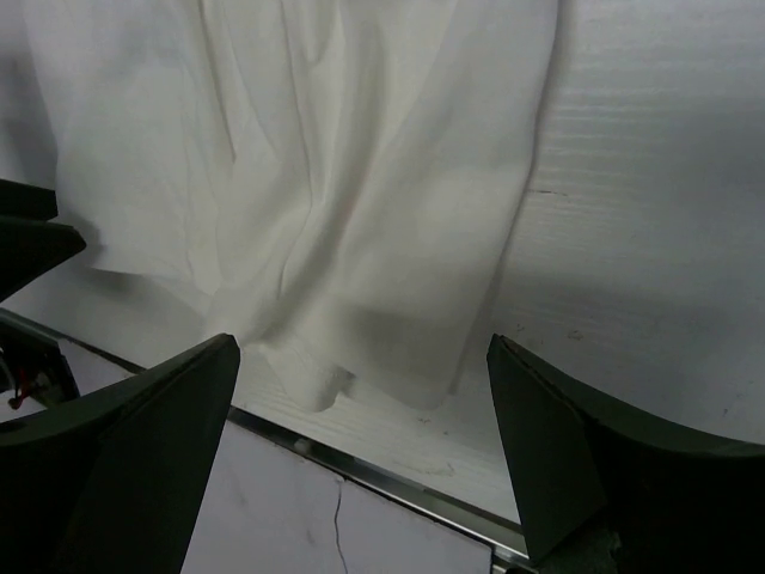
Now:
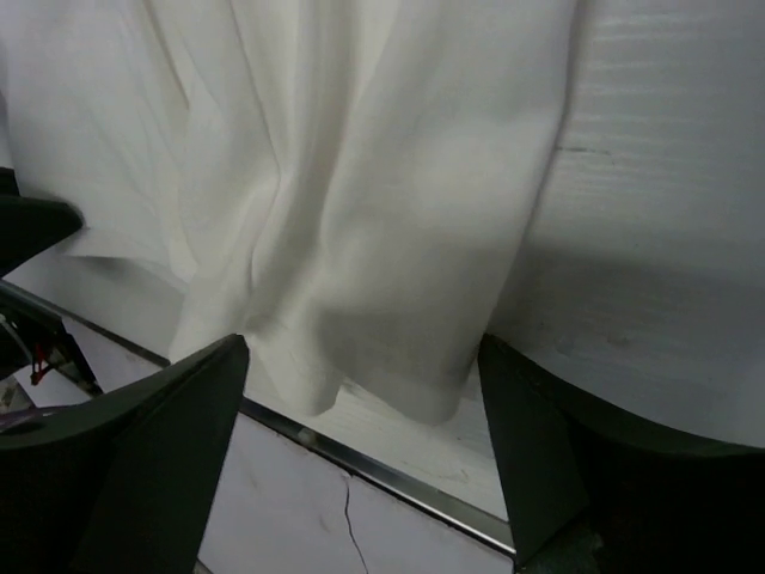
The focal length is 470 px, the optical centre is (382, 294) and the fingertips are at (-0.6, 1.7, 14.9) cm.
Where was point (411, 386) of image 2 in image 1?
[410, 383]
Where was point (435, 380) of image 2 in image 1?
[429, 375]
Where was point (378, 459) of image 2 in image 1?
[371, 462]
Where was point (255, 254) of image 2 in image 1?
[286, 269]
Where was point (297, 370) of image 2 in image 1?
[305, 369]
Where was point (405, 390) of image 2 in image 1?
[405, 386]
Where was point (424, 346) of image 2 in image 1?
[422, 346]
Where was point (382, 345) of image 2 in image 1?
[385, 348]
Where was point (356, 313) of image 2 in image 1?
[363, 322]
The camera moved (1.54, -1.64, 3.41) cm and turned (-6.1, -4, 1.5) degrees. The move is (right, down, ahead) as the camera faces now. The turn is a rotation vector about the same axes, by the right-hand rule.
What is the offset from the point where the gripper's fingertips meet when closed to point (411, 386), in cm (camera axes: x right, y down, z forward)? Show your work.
In image 1: (410, 383)
Lens distortion: small
Without the rotation = (410, 383) rotated by (6.1, 4, -1.5) degrees = (444, 331)
Parallax in y = 331 - 386 = -55 px
Pixels from centre = 331 - 294 = 37 px
Depth = (focal length * move down - pixels from centre * move ahead) / parallax = (470 * (-1.64) - 37 * 3.41) / (-55) = (-770.8 - 126.17) / (-55) = -896.97 / (-55) = 16.3 cm
Right of the camera = (x - centre x) * depth / focal length = (411 - 382) * 16.3 / 470 = 1.0 cm
Down from the camera = (y - centre y) * depth / focal length = (386 - 294) * 16.3 / 470 = 3.2 cm
From the fingertips = (right, down, depth) - fingertips = (1.0, 3.2, 16.3) - (-0.6, 1.7, 14.9) = (1.6, 1.5, 1.4) cm
Is that point where the fingertips would close? no
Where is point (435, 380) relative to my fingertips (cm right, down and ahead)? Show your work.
In image 1: (429, 375)
Lens distortion: small
Without the rotation = (429, 375) rotated by (6.1, 4, -1.5) degrees = (463, 323)
Parallax in y = 323 - 380 = -57 px
Pixels from centre = 323 - 294 = 29 px
Depth = (focal length * move down - pixels from centre * move ahead) / parallax = (470 * (-1.64) - 29 * 3.41) / (-57) = (-770.8 - 98.89) / (-57) = -869.69 / (-57) = 15.3 cm
Right of the camera = (x - centre x) * depth / focal length = (435 - 382) * 15.3 / 470 = 1.7 cm
Down from the camera = (y - centre y) * depth / focal length = (380 - 294) * 15.3 / 470 = 2.8 cm
From the fingertips = (right, down, depth) - fingertips = (1.7, 2.8, 15.3) - (-0.6, 1.7, 14.9) = (2.3, 1.1, 0.4) cm
Is that point where the fingertips would close? maybe
